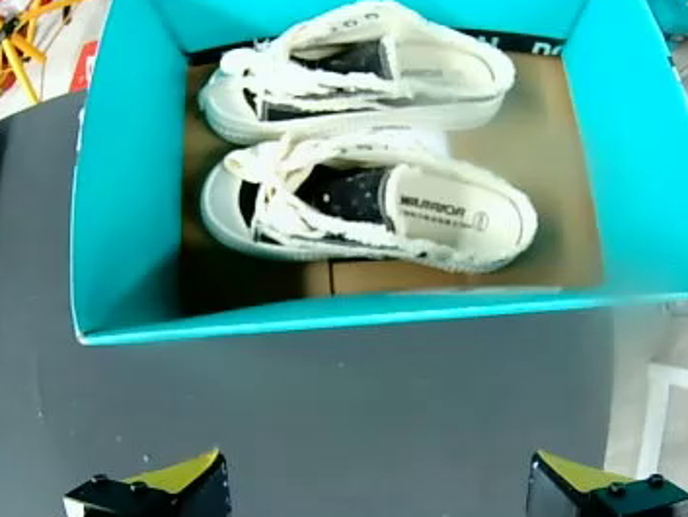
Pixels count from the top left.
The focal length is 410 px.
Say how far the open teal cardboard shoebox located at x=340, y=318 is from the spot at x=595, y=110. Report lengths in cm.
30.6cm or so.
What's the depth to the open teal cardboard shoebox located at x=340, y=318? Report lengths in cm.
It's about 19.1cm away.
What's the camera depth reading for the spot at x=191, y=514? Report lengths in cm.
That's 8.3cm.
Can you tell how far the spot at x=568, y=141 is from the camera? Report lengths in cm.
Looks like 33.9cm.
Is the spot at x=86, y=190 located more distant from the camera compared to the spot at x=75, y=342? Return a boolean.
False
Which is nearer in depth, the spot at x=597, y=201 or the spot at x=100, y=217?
That would be the spot at x=100, y=217.
